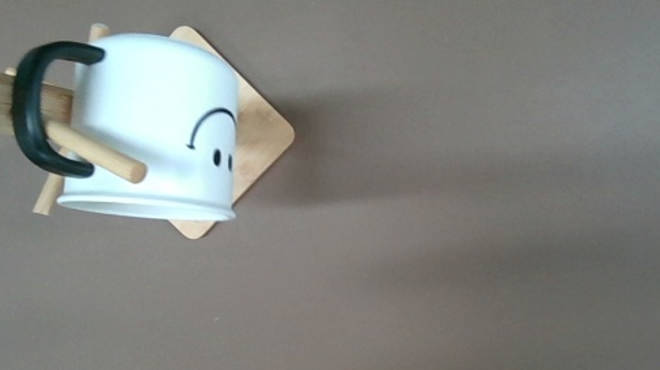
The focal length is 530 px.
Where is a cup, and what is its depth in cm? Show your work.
Position in the image: (155, 96)
Edges: (13, 123), (235, 129)
Size in pixels = √((235 - 13)² + (129 - 123)²) = 222 px
True size ≈ 10.8 cm
Depth = focal length × true size / size in pixels = 530 × 10.8 / 222 = 25.8 cm
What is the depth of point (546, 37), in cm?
51.7
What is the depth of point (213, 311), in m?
0.575
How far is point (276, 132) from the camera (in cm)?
53.4
